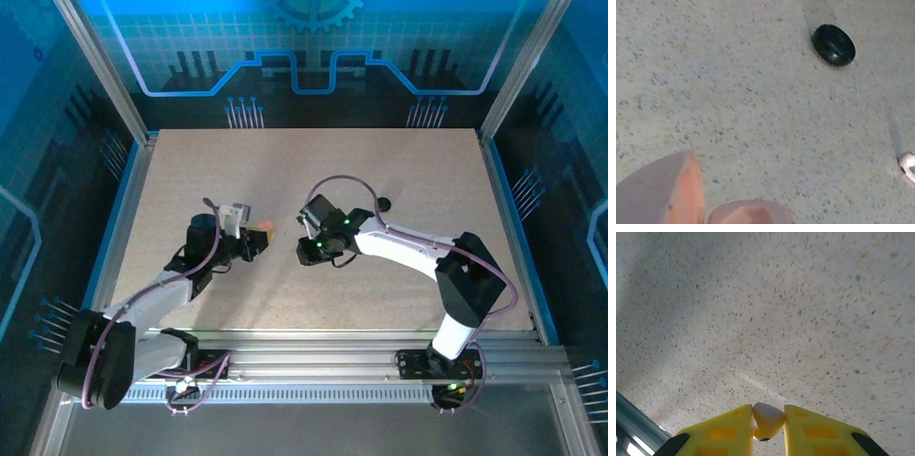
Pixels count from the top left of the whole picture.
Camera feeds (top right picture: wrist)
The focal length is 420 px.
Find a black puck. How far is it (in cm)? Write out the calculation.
Pixel: (834, 44)
Opposite edges: (816, 28), (850, 62)
Apparent size = sqrt((850 - 816)**2 + (62 - 28)**2) = 48 px
Actual size ~ 4.8 cm
Depth = focal length * actual size / apparent size = 420 * 4.8 / 48 = 42.0 cm
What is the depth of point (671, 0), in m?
0.34
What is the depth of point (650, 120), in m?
0.27
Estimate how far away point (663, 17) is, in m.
0.33
